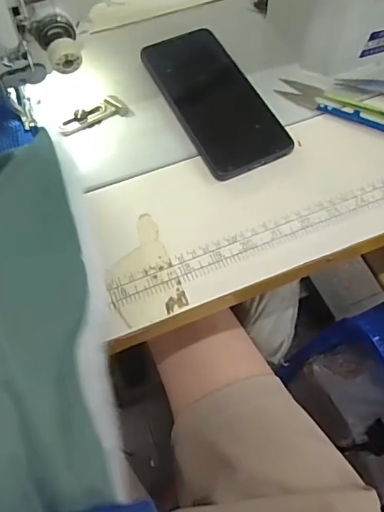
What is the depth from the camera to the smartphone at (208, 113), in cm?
40.8
